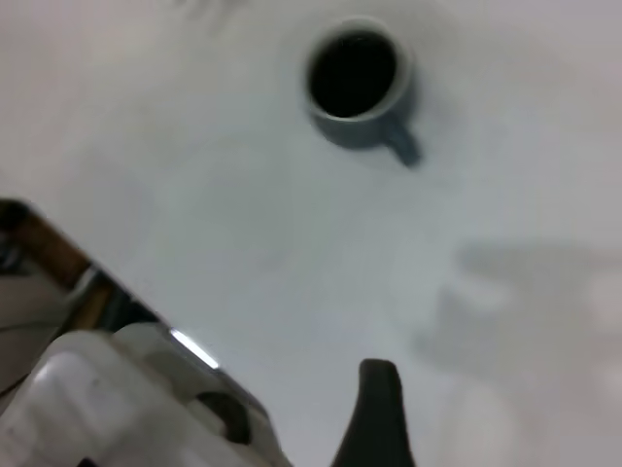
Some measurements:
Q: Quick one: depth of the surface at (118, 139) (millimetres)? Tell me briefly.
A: 593 mm, roughly.
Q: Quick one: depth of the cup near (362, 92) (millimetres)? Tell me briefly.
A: 479 mm, roughly.
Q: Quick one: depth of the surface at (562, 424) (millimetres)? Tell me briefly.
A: 489 mm, roughly.
